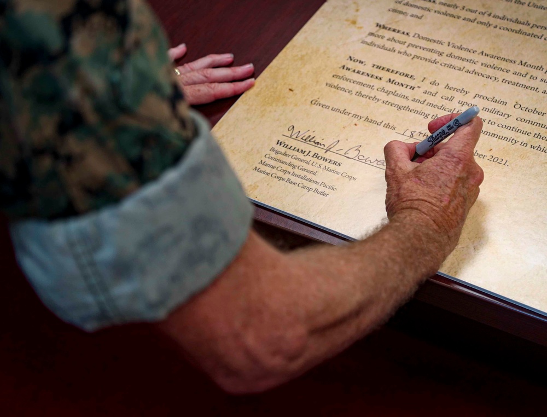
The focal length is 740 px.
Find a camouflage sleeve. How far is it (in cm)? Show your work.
Position in the image: (140, 244)
Edges: (37, 293), (244, 193)
Span in the image = √((244 − 37)² + (293 − 193)²) = 230 px
True span ≈ 15.9 cm
Distance from the camera = focal length × true span / span in the image = 740 × 15.9 / 230 = 51.2 cm
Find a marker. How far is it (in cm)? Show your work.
Position in the image: (445, 131)
Edges: (411, 160), (478, 107)
Span in the image = √((478 − 411)² + (160 − 107)²) = 85 px
True span ≈ 8.8 cm
Distance from the camera = focal length × true span / span in the image = 740 × 8.8 / 85 = 76.6 cm
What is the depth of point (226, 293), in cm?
53.4
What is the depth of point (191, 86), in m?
0.875
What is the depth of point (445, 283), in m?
0.713
